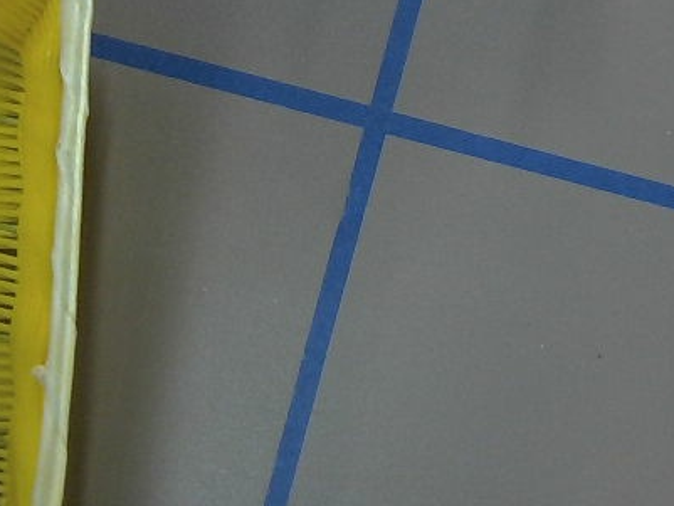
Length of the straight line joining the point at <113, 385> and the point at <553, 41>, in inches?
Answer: 9.7 in or so.
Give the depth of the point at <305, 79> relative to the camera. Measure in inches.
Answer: About 13.1 in.
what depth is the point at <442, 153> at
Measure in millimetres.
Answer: The depth is 343 mm.
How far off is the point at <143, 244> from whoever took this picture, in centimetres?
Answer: It's 33.7 cm away.
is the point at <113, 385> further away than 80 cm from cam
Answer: nope
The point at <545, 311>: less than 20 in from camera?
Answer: yep
